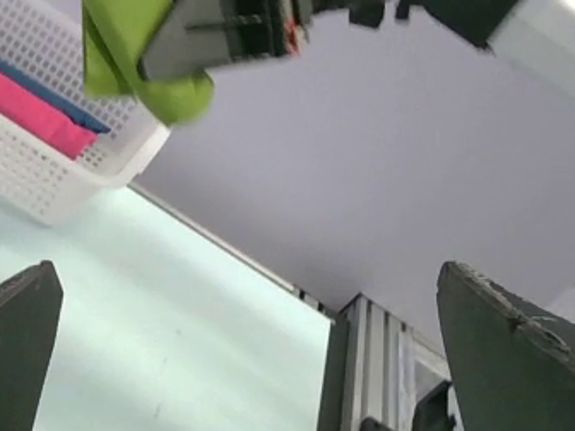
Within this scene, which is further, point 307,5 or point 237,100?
point 237,100

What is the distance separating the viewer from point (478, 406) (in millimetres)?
127

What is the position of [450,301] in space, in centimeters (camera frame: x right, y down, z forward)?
(3.4, 1.8, 14.3)

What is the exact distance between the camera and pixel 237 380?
2.225 ft

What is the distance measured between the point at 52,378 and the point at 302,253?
0.421 m

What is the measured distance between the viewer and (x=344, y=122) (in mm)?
812

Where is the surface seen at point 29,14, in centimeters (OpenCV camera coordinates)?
(-30.6, -23.9, 77.2)

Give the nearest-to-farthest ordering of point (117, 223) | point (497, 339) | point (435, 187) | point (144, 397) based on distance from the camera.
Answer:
point (497, 339)
point (144, 397)
point (117, 223)
point (435, 187)

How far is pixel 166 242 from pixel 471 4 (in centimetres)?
47.1

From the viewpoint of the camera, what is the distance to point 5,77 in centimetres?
74.2

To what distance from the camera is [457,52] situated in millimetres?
752

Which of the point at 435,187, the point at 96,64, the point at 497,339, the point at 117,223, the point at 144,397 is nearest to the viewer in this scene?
the point at 497,339

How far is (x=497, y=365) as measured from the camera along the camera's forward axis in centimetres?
11.6

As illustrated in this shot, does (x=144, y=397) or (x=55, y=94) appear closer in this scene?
(x=144, y=397)

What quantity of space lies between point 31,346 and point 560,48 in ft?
1.221

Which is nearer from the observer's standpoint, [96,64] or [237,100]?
[96,64]

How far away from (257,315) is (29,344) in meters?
0.650

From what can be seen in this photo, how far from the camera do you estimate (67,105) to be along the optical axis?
786 millimetres

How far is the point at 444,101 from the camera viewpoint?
0.784m

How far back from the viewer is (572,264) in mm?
878

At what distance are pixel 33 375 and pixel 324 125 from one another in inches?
27.82

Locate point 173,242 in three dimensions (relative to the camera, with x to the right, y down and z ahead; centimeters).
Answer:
(-13.3, 3.1, 77.4)

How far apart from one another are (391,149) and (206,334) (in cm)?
31.9
